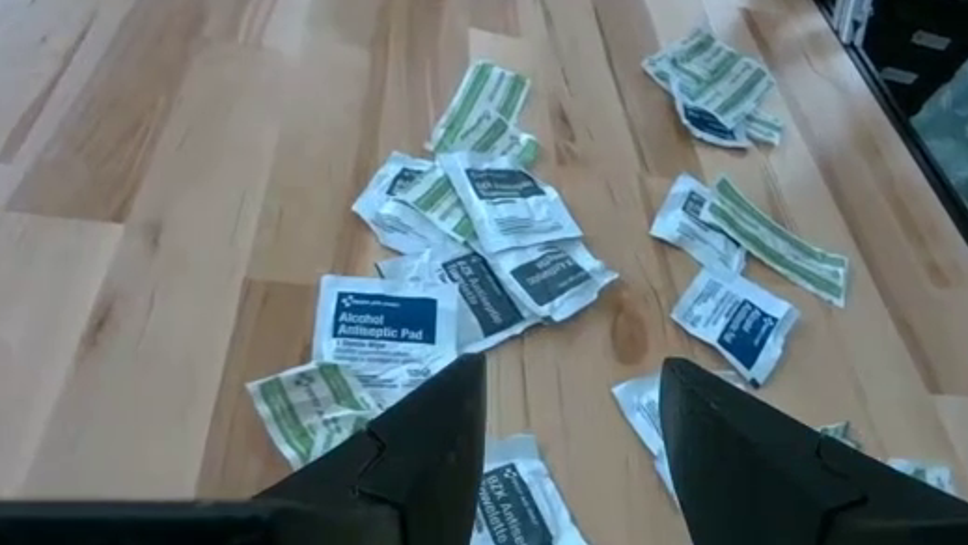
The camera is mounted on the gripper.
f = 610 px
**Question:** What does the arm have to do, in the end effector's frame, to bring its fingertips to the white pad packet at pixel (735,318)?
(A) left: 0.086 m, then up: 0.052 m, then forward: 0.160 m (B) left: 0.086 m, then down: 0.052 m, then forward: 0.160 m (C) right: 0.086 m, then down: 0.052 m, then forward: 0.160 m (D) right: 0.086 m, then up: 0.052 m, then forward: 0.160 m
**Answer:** C

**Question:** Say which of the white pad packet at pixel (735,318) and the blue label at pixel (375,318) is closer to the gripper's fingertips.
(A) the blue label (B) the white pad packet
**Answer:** A

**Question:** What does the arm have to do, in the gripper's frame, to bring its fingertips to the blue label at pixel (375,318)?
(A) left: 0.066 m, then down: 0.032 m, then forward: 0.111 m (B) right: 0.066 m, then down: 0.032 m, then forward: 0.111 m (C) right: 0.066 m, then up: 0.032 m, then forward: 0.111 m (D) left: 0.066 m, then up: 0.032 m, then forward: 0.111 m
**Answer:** A

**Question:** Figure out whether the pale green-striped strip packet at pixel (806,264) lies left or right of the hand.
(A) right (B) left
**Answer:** A

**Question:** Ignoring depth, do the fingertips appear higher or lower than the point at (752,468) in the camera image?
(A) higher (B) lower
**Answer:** A

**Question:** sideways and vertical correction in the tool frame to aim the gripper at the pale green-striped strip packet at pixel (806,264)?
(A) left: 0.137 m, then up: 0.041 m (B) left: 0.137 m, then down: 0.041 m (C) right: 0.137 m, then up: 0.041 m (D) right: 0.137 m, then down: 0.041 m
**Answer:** D

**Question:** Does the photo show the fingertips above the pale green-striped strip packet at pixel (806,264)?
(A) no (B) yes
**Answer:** A

